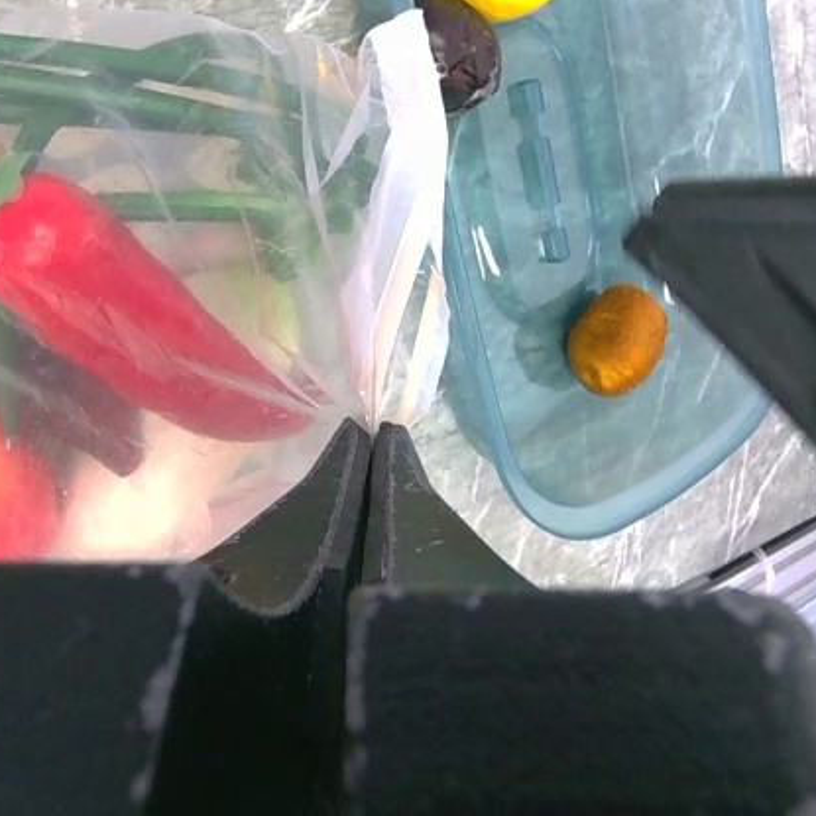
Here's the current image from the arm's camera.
<question>Viewed from the camera, which direction does the small orange fruit at (618, 341) move if it trades places with the red chili at (109, 301): right or left?
A) left
B) right</question>
<answer>A) left</answer>
<question>If a plate must go to the left of both the small orange fruit at (618, 341) and the red chili at (109, 301) in the image, which one must it go beside, the red chili at (109, 301) or the small orange fruit at (618, 341)?
A) the small orange fruit
B) the red chili</question>
<answer>B) the red chili</answer>
<question>To bring the camera into contact with one of the small orange fruit at (618, 341) or the red chili at (109, 301), which needs less travel?
A) the small orange fruit
B) the red chili</question>
<answer>B) the red chili</answer>
<question>If a sonar at the camera pinged, whose echo would come back last, the red chili at (109, 301) or the small orange fruit at (618, 341)?
A) the small orange fruit
B) the red chili</question>
<answer>A) the small orange fruit</answer>
